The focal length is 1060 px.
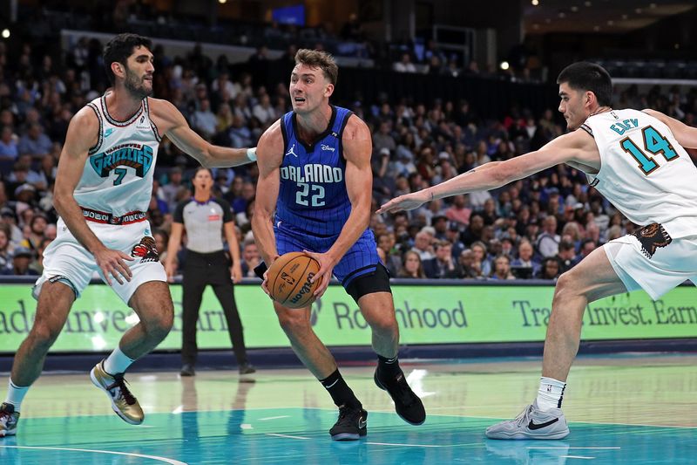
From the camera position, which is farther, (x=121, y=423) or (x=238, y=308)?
(x=238, y=308)

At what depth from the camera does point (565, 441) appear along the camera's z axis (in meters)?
6.40

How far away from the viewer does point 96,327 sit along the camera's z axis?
43.9ft

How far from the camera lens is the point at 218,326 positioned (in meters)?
14.3

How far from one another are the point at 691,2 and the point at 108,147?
127 ft

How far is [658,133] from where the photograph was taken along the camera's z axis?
6551mm

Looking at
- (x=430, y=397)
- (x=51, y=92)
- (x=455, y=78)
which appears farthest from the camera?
(x=455, y=78)

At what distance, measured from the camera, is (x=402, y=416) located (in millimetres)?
7094

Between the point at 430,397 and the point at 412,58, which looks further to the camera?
the point at 412,58

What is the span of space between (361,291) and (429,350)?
8.82m

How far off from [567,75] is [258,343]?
28.0ft

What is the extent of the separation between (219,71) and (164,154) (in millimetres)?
4697

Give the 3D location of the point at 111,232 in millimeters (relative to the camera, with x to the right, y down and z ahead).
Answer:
(-1588, 0, 7066)

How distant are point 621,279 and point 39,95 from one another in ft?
49.8

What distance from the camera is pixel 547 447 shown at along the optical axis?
242 inches

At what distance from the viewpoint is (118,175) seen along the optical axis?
702 cm

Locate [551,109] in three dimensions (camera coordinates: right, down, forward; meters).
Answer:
(5.92, -3.59, 30.88)

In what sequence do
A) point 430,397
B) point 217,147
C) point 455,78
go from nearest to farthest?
point 217,147, point 430,397, point 455,78

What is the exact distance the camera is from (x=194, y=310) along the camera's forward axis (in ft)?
41.7

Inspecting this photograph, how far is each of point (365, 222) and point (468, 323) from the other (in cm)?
967

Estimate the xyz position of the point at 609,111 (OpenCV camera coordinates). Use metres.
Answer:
(1.65, -0.76, 6.67)

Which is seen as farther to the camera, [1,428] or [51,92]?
[51,92]

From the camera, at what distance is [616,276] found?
6477 millimetres
